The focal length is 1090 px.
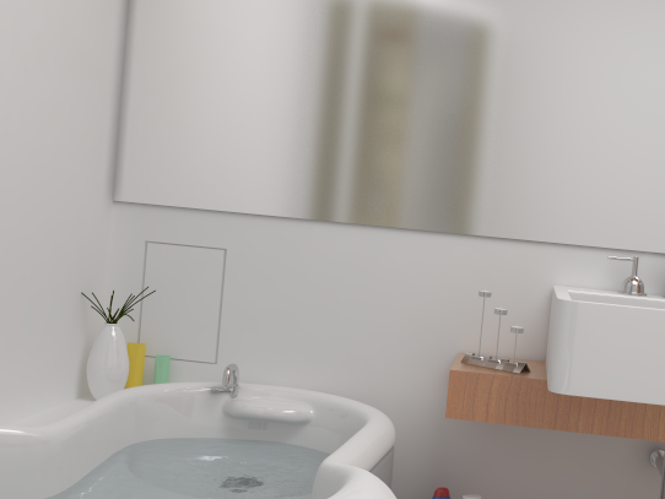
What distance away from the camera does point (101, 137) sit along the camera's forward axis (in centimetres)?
308

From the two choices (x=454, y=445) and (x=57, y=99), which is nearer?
(x=57, y=99)

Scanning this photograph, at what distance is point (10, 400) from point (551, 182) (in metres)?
1.51

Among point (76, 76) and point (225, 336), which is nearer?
point (76, 76)

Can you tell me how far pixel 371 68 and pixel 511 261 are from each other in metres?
0.67

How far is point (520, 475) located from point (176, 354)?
3.43 feet

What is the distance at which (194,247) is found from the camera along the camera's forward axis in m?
3.19

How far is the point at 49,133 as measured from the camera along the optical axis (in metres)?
2.77

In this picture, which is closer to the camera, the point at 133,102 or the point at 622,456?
the point at 622,456

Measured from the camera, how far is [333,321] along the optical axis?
3.11 m

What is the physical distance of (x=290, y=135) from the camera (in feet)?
10.2

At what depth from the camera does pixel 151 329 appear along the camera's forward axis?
3206 mm

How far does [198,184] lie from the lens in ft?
10.4

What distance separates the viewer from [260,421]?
302cm

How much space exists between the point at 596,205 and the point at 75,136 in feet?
4.61

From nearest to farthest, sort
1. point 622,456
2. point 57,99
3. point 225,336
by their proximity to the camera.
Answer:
point 57,99
point 622,456
point 225,336

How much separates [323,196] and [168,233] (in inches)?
18.3

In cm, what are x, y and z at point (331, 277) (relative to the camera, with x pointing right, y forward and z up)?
(0, 311, -8)

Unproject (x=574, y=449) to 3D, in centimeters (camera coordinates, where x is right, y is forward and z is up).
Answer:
(68, 299, -56)

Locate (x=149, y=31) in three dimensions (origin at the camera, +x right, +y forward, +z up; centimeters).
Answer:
(-52, 317, 62)

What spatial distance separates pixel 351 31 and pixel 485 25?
0.38m

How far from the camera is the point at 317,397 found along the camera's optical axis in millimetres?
2988

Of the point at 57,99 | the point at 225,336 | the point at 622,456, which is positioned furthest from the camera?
the point at 225,336
